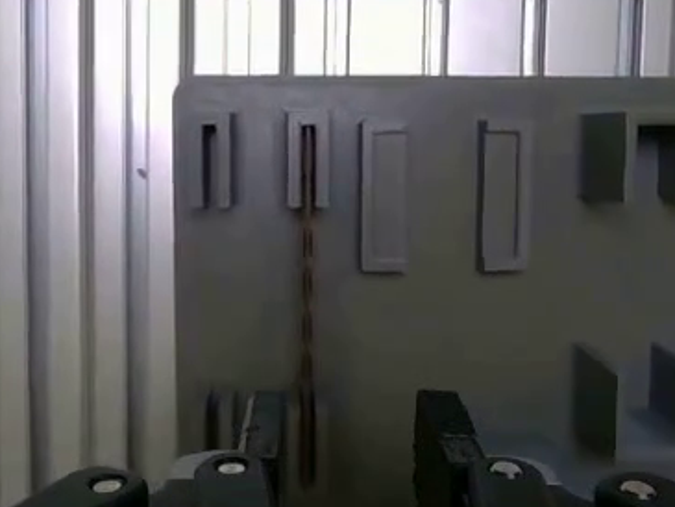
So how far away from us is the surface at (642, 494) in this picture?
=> About 0.115 m.
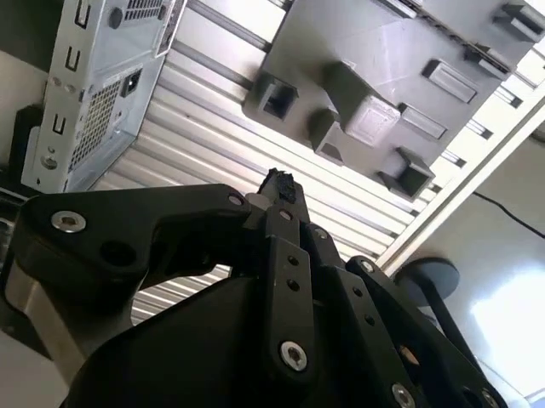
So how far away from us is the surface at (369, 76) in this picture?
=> About 0.326 m.
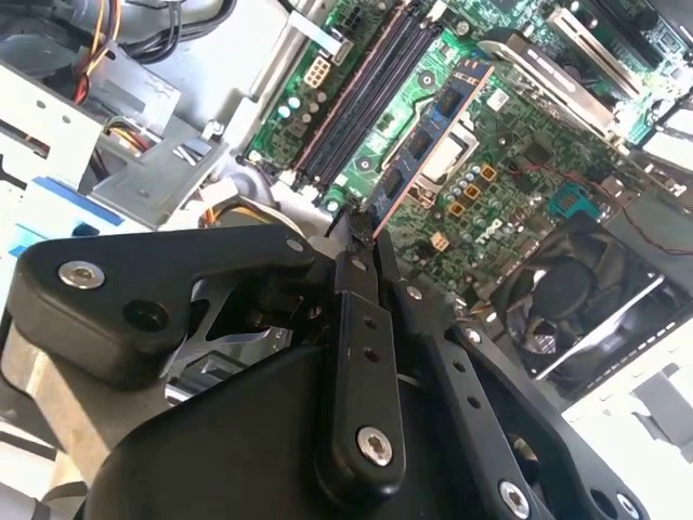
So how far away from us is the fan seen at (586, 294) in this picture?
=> About 0.260 m.
